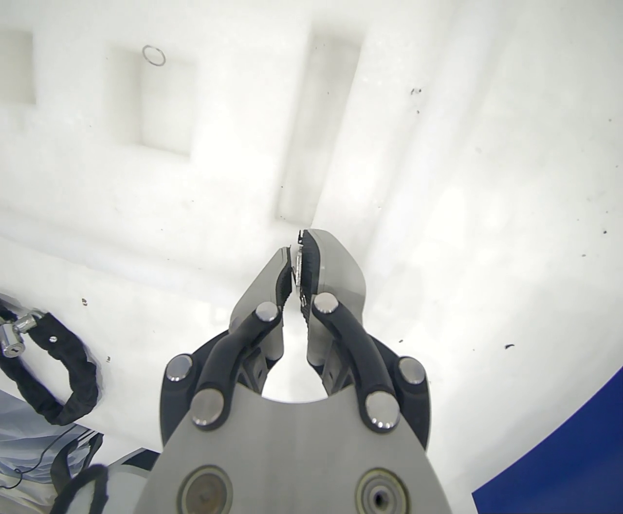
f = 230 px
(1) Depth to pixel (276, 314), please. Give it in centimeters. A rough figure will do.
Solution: 8
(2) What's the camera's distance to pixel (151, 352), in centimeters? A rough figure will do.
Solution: 24
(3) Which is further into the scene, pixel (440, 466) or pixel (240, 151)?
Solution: pixel (440, 466)
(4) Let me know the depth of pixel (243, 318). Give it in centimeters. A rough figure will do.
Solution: 9
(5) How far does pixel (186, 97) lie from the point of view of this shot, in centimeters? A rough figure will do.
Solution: 13
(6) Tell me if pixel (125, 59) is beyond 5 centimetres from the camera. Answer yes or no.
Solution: Yes
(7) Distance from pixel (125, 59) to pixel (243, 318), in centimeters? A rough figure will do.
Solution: 16
